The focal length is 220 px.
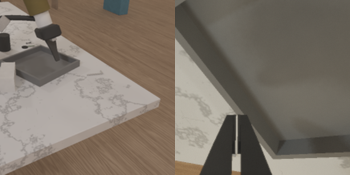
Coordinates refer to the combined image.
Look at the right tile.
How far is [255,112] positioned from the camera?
0.681 ft

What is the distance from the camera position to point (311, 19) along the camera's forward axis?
0.141m

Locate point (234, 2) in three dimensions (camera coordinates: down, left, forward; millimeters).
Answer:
(-54, 18, 144)

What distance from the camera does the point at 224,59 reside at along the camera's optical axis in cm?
17.8

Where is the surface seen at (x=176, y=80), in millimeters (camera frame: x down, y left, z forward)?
(-7, 86, 215)

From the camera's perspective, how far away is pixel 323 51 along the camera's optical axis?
154mm

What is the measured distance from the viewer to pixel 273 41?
0.157 metres

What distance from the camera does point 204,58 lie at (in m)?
0.163

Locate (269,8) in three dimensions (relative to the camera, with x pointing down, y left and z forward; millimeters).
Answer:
(-49, -4, 142)

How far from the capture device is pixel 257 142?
13.3 cm

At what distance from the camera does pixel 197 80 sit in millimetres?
207

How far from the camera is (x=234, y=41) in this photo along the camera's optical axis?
0.164 m

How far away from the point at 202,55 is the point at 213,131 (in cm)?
12.7
